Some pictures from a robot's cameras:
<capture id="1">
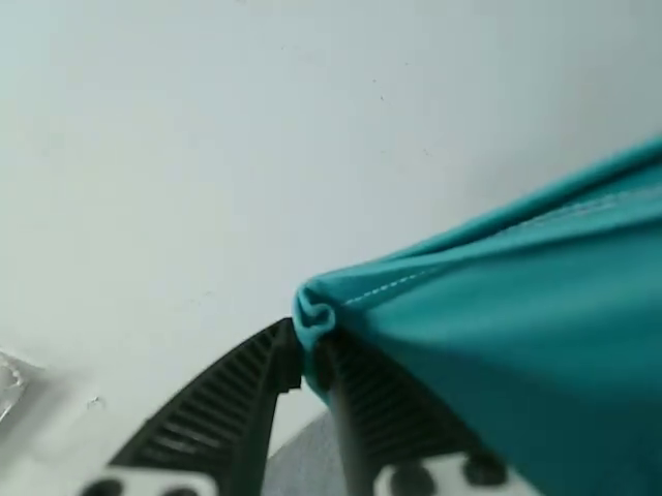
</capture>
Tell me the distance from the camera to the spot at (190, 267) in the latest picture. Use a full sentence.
Measured from the camera, the spot at (190, 267) in the latest picture is 38.0 centimetres away.
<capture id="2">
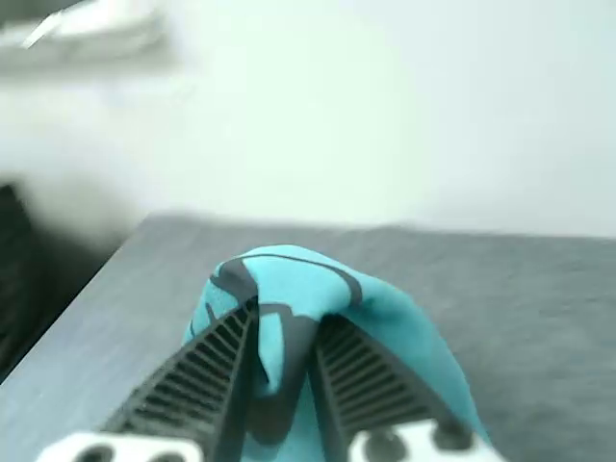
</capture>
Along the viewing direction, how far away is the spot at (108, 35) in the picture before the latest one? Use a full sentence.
The z-distance from the camera to the spot at (108, 35) in the picture before the latest one is 30.4 centimetres.
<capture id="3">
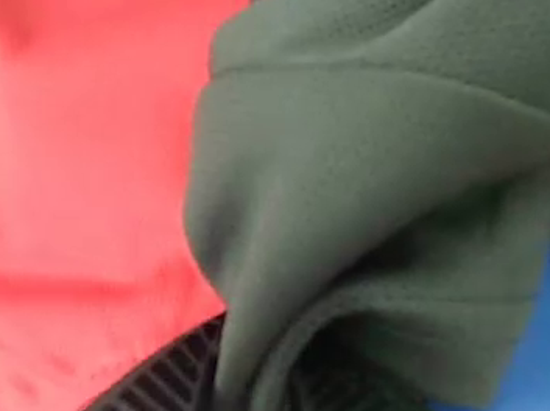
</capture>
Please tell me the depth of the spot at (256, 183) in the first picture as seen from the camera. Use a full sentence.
The spot at (256, 183) in the first picture lies at roughly 36.0 centimetres from the camera.
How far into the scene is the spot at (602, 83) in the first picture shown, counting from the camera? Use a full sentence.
The depth at the spot at (602, 83) in the first picture shown is 36.0 centimetres.
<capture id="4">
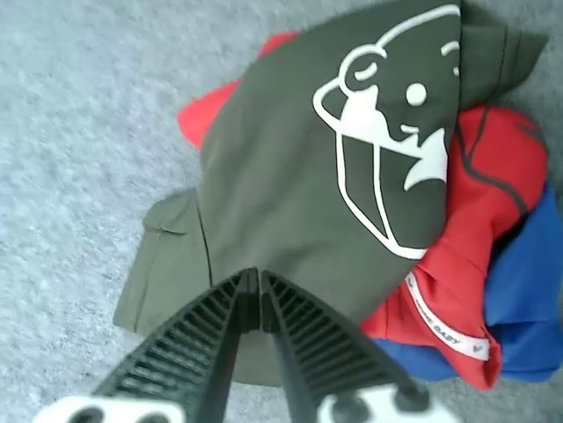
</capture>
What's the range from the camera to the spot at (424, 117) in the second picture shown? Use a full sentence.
The spot at (424, 117) in the second picture shown lies at roughly 44.0 centimetres from the camera.
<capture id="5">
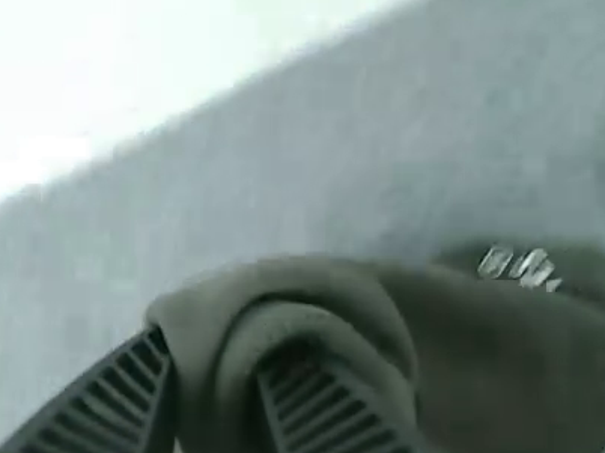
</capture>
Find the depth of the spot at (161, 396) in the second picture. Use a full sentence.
The spot at (161, 396) in the second picture lies at roughly 8.8 centimetres from the camera.
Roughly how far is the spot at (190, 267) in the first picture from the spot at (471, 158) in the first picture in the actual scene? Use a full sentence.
Taking depth into account, the spot at (190, 267) in the first picture and the spot at (471, 158) in the first picture are 24.4 centimetres apart.
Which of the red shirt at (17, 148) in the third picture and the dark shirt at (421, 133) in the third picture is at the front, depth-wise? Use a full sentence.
Weighing the red shirt at (17, 148) in the third picture against the dark shirt at (421, 133) in the third picture for camera distance, the nearer is the dark shirt.
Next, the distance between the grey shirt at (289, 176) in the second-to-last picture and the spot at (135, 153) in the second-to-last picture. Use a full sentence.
Between the grey shirt at (289, 176) in the second-to-last picture and the spot at (135, 153) in the second-to-last picture, the distance is 13.6 centimetres.
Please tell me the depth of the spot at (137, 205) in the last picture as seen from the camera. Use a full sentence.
The camera sees the spot at (137, 205) in the last picture at a depth of 47.7 centimetres.
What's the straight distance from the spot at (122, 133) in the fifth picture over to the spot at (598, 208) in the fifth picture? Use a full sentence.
Measured point to point, the spot at (122, 133) in the fifth picture and the spot at (598, 208) in the fifth picture are 32.9 centimetres apart.
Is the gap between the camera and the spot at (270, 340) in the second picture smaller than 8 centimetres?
No.
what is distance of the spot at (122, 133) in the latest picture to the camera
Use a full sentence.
The distance between the camera and the spot at (122, 133) in the latest picture comes out to 50.8 centimetres.
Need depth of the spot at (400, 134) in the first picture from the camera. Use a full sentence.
The camera is separated from the spot at (400, 134) in the first picture by 36.1 centimetres.
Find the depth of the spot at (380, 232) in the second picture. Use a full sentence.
The z-distance from the camera to the spot at (380, 232) in the second picture is 55.2 centimetres.
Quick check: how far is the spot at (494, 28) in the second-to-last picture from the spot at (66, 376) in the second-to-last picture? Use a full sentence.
Taking depth into account, the spot at (494, 28) in the second-to-last picture and the spot at (66, 376) in the second-to-last picture are 37.6 centimetres apart.
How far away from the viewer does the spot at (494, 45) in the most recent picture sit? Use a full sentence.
The depth of the spot at (494, 45) in the most recent picture is 48.6 centimetres.
